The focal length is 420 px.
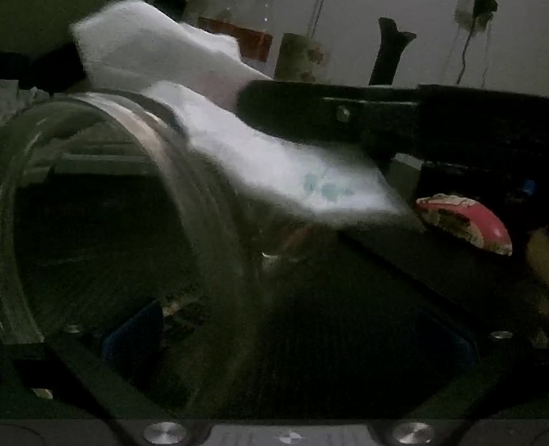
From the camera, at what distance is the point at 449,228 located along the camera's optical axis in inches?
17.40

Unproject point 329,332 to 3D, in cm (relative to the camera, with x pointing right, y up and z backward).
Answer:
(2.8, -5.7, -21.8)

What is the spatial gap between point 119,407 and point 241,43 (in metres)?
0.64

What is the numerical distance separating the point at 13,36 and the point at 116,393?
0.56m

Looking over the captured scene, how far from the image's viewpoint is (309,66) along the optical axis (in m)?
0.63

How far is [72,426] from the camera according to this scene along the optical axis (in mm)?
60

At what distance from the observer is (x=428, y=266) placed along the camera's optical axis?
33.9cm

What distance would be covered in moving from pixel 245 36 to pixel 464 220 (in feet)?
1.42

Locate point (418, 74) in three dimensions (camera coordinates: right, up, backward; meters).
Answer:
(0.373, 0.384, -1.034)

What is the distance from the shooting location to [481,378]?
0.08 m

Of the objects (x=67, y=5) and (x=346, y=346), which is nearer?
(x=346, y=346)

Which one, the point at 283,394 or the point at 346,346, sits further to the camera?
the point at 346,346

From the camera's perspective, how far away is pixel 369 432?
0.06m

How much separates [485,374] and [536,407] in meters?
0.01

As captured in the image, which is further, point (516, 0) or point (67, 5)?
point (516, 0)

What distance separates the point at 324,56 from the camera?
2.111ft

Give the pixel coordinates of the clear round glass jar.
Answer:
[112,224]

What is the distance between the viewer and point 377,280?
0.29 metres
